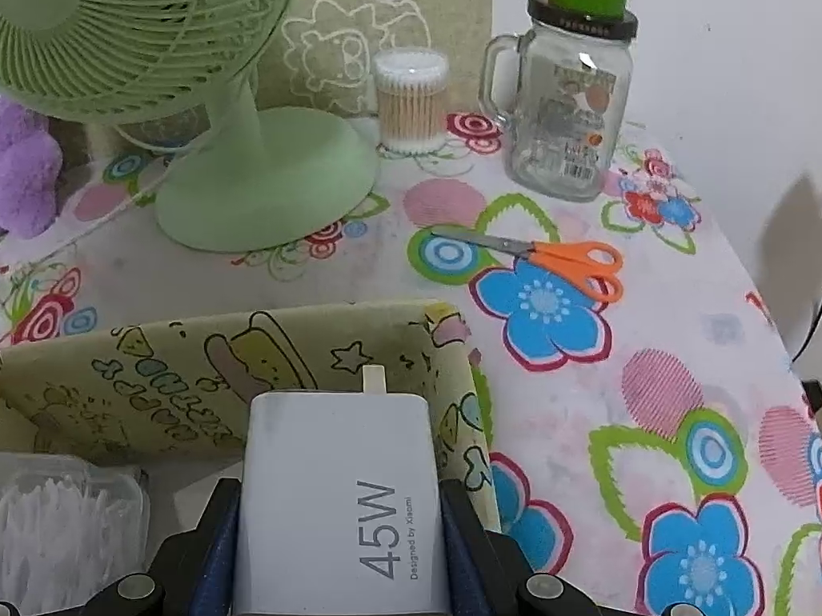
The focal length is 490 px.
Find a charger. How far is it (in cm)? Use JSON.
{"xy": [341, 547], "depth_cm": 9.8}
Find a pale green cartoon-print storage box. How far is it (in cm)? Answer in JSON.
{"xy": [167, 388], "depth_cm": 17.2}
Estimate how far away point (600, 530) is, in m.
0.191
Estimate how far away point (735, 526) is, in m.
0.177
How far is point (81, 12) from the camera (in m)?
0.143
